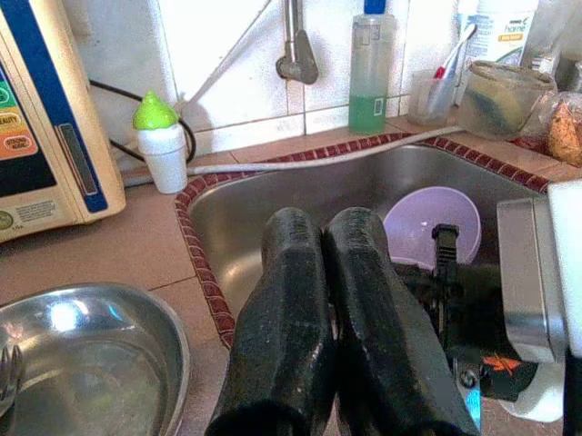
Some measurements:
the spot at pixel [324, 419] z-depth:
6.0 centimetres
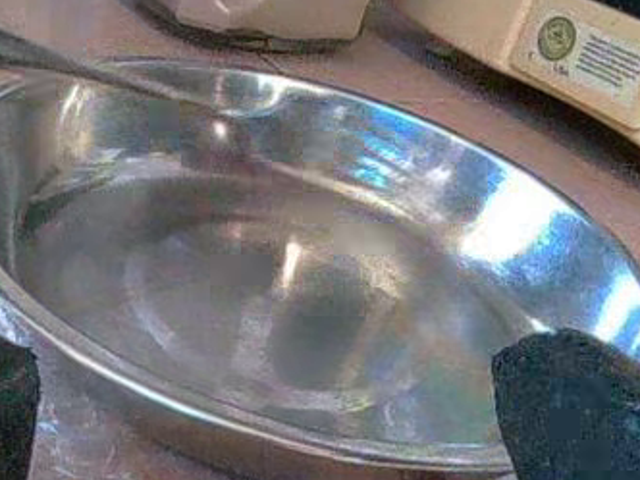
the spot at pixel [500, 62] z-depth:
40.9 centimetres
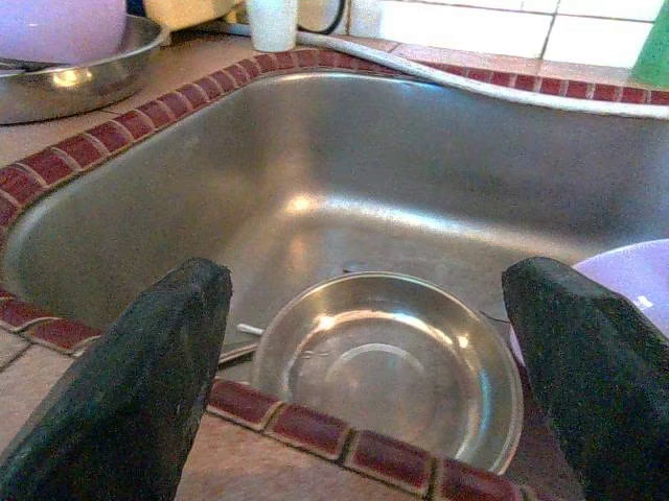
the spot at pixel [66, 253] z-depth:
20.5 centimetres
